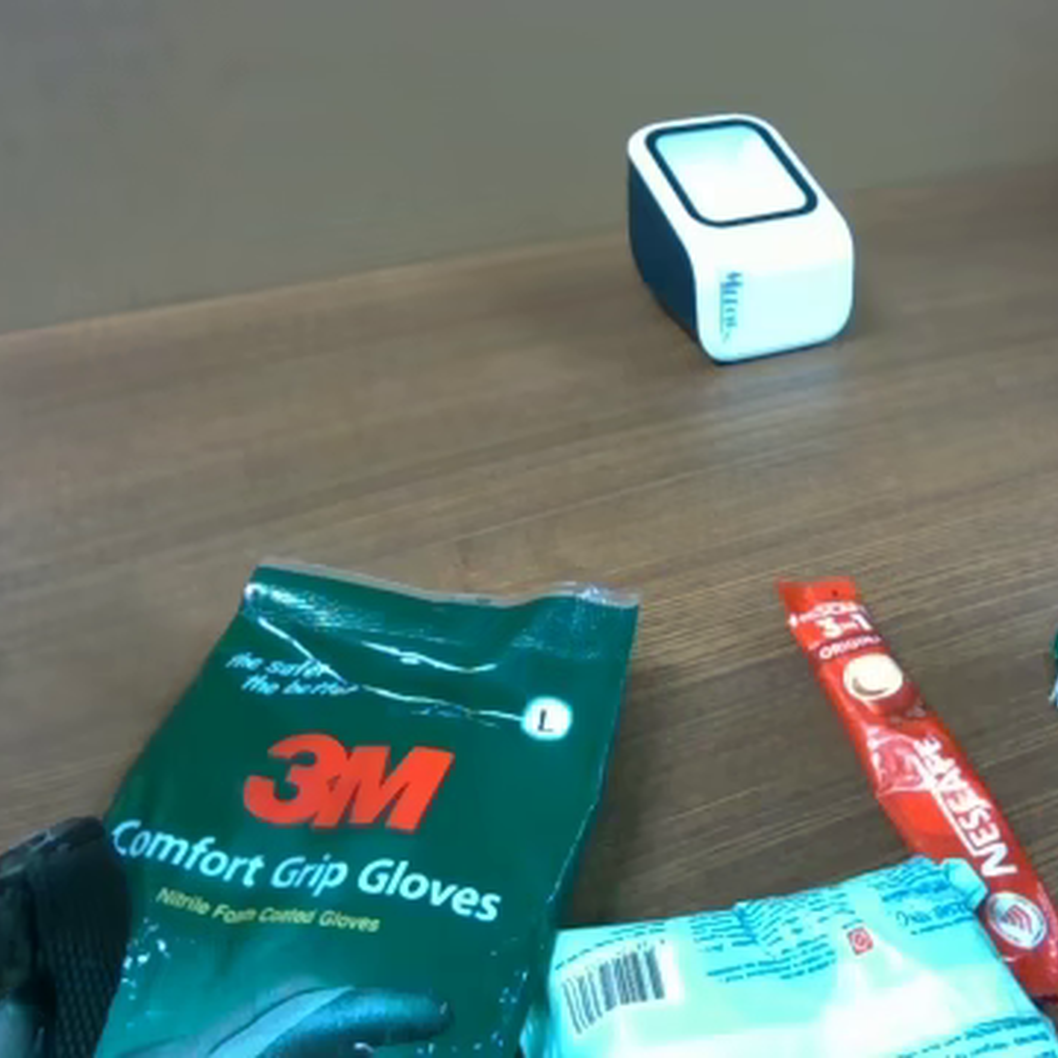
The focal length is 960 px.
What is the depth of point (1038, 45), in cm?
66.3
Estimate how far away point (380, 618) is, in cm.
31.1
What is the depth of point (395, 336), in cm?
51.8
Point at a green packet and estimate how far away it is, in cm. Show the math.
Pixel: (348, 821)
Edge pixels: (113, 806), (586, 837)
Size in pixels = sqrt((586 - 113)^2 + (837 - 806)^2) = 474 px
Physical size: about 13.3 cm
Depth = focal length * physical size / size in pixels = 960 * 13.3 / 474 = 26.9 cm
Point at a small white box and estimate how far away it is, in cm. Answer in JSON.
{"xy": [742, 239], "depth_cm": 46.1}
